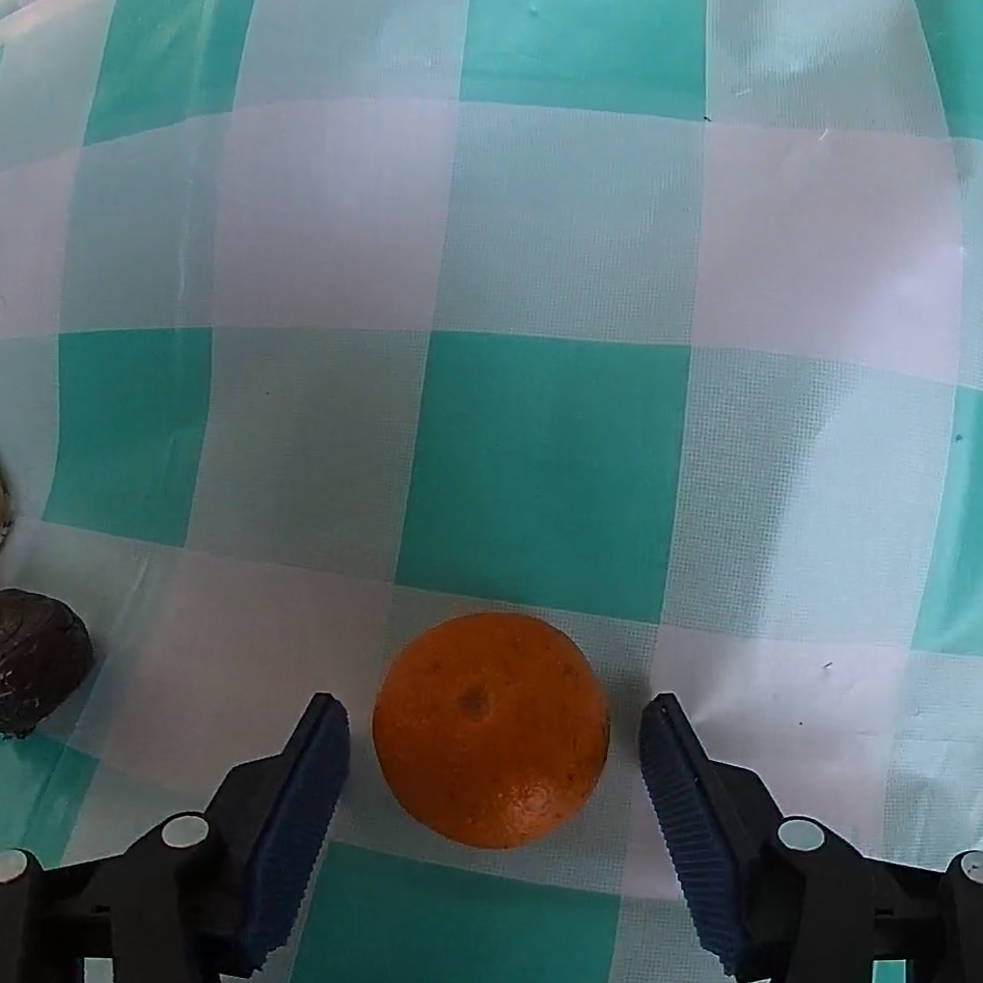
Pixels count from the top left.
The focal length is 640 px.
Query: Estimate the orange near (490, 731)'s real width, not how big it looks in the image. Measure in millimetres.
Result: Just about 39 mm.
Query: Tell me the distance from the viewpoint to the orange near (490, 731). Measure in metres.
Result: Somewhere near 0.096 m.
